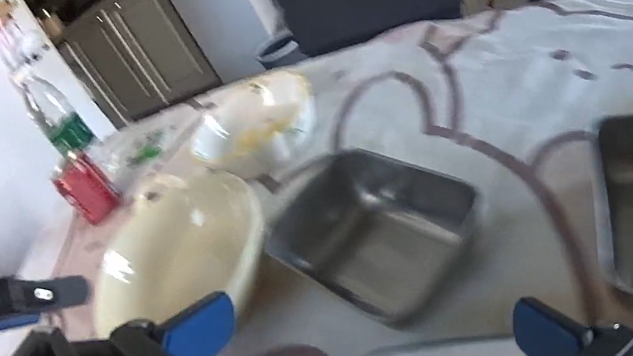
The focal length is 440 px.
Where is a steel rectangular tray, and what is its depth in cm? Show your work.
Position in the image: (376, 228)
Edges: (336, 293), (412, 165)
Size in pixels = √((412 - 336)² + (293 - 165)²) = 149 px
Actual size ≈ 10.5 cm
Distance from the camera = focal length · actual size / size in pixels = 440 · 10.5 / 149 = 31.0 cm
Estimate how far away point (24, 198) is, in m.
0.890
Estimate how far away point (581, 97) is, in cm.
34.8
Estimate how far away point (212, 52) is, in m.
2.234
